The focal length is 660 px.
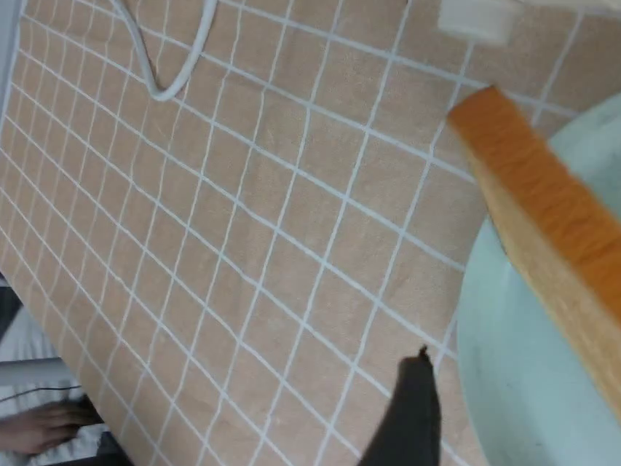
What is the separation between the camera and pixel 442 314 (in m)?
0.320

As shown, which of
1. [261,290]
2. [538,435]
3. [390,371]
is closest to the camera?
[538,435]

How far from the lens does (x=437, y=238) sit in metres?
0.324

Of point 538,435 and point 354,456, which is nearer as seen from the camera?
point 538,435

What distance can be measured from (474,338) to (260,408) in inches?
7.34

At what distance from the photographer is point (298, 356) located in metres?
0.402

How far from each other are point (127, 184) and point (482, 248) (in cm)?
38.4

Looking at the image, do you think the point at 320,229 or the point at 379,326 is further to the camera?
the point at 320,229

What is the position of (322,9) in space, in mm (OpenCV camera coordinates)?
(8, -134, 398)

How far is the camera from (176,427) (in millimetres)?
500

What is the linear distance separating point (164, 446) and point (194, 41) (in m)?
0.306

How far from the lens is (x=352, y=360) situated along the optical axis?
14.42 inches

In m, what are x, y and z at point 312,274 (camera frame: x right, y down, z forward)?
(0.001, 0.025, 0.395)

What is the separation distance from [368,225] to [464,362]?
104mm

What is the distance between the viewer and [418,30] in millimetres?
339

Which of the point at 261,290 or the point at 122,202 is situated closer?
the point at 261,290

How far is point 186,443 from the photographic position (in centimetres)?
48.8

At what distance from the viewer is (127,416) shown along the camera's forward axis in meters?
0.559

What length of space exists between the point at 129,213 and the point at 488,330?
38.0cm

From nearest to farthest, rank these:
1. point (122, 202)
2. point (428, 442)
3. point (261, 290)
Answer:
point (428, 442), point (261, 290), point (122, 202)

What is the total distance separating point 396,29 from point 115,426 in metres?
0.410

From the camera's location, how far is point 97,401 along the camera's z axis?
0.601 m

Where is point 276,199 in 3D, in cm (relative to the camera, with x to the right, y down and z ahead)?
(-2.2, -2.2, 42.5)
